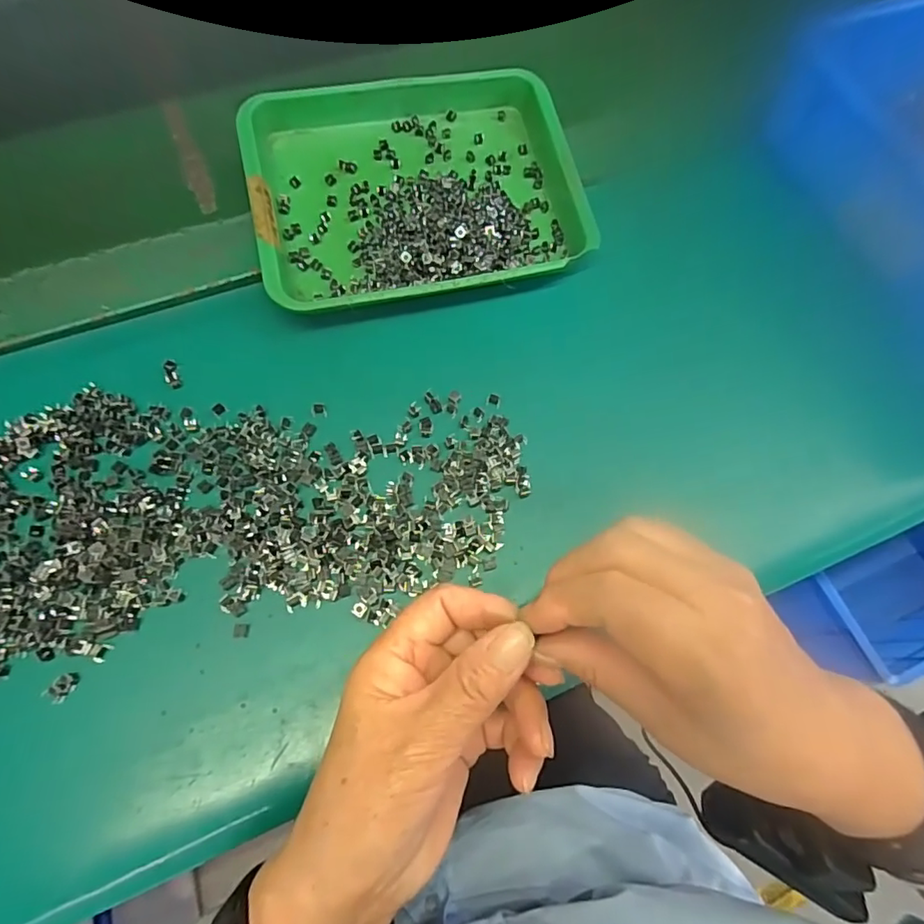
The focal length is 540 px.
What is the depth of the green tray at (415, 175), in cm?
36.3
